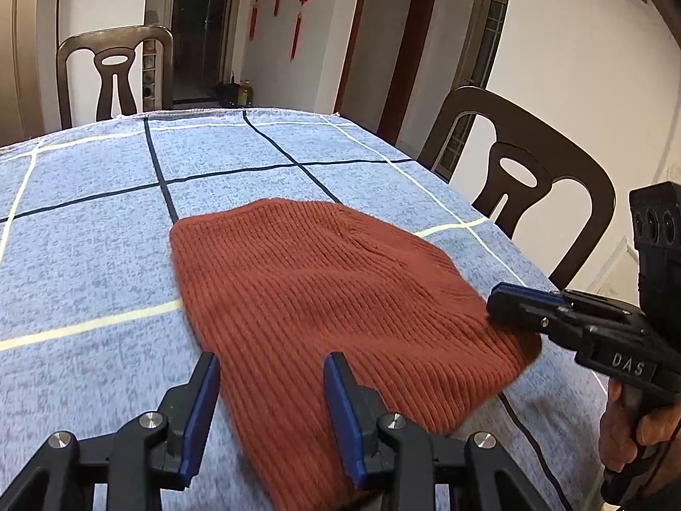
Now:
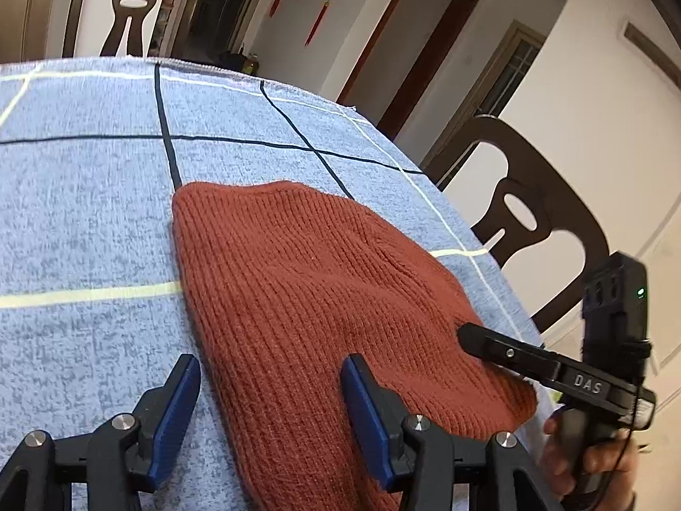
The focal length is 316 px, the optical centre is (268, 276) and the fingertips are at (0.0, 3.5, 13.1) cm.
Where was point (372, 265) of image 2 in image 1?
[344, 254]
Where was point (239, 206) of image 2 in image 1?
[223, 229]
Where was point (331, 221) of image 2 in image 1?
[306, 224]
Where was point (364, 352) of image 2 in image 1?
[333, 329]
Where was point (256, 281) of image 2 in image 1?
[236, 286]
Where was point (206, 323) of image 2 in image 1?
[201, 324]
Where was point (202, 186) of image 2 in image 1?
[190, 220]
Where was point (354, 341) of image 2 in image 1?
[321, 319]
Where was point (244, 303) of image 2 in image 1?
[226, 303]
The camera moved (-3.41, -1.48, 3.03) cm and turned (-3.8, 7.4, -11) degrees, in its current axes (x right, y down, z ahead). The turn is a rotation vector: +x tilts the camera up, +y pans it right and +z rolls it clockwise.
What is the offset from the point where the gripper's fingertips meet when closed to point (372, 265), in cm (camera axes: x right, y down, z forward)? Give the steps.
In image 1: (344, 254)
Lens distortion: small
With the camera's turn undone = (344, 254) rotated by (3.8, -7.4, 11) degrees = (307, 244)
Shift in x = 307 − 372 = -65 px
Pixels from centre = 307 − 268 = 39 px
Depth = (focal length × move right − pixels from centre × move ahead) ÷ shift = (316 × (-3.41) − 39 × 3.03) ÷ (-65) = (-1077.56 − 118.17) ÷ (-65) = -1195.73 ÷ (-65) = 18.4 cm
Right of the camera ≈ 6.3 cm
Down from the camera ≈ -0.7 cm
Offset = (right, down, depth) − fingertips = (6.3, -0.7, 18.4) − (0.0, 3.5, 13.1) = (6.3, -4.2, 5.3) cm
Between the fingers? no
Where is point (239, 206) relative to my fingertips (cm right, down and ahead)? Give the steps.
In image 1: (223, 229)
Lens distortion: small
With the camera's turn undone = (223, 229) rotated by (3.8, -7.4, 11) degrees = (192, 194)
Shift in x = 192 − 239 = -47 px
Pixels from centre = 192 − 268 = -76 px
Depth = (focal length × move right − pixels from centre × move ahead) ÷ shift = (316 × (-3.41) − (-76) × 3.03) ÷ (-47) = (-1077.56 − (-230.28)) ÷ (-47) = -847.28 ÷ (-47) = 18.0 cm
Right of the camera = (x − centre x) × depth ÷ focal length = (239 − 268) × 18.0 ÷ 316 = -1.7 cm
Down from the camera = (y − centre y) × depth ÷ focal length = (206 − 276) × 18.0 ÷ 316 = -4.0 cm
Offset = (right, down, depth) − fingertips = (-1.7, -4.0, 18.0) − (0.0, 3.5, 13.1) = (-1.7, -7.5, 4.9) cm
Between the fingers? no
